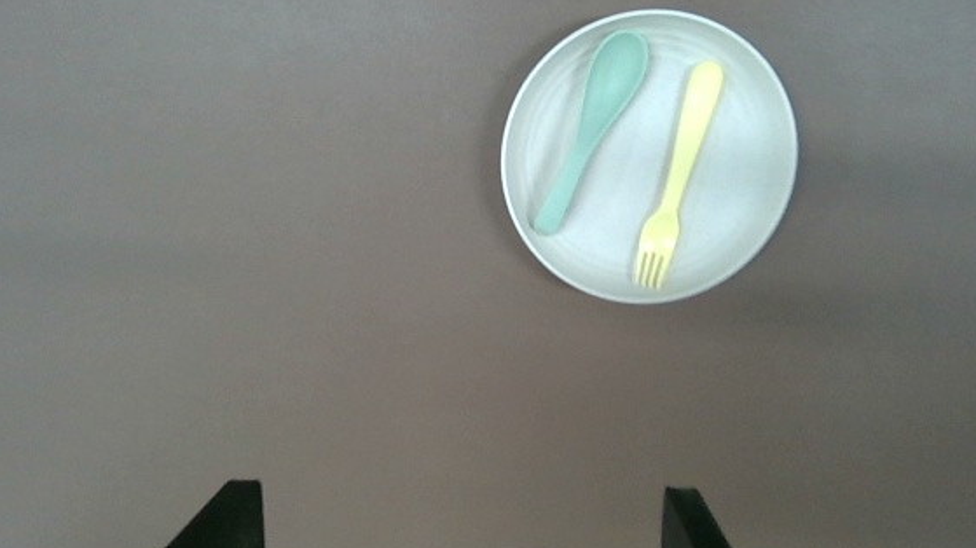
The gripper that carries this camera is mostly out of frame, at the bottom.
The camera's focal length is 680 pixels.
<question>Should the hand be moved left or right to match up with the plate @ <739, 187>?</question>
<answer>right</answer>
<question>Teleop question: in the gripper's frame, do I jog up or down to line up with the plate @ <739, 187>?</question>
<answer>up</answer>
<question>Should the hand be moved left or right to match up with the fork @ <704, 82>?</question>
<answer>right</answer>
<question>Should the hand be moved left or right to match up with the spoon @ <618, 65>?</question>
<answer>right</answer>
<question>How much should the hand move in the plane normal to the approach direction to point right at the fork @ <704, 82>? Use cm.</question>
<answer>14.4 right and 16.2 up</answer>
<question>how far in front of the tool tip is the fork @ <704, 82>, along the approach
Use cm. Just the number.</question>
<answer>30.8</answer>
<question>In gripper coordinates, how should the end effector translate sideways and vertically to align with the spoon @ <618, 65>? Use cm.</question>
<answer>8.4 right and 17.2 up</answer>
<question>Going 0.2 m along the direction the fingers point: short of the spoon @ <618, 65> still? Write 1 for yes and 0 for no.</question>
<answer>1</answer>
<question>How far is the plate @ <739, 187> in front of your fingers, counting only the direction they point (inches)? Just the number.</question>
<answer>12.8</answer>
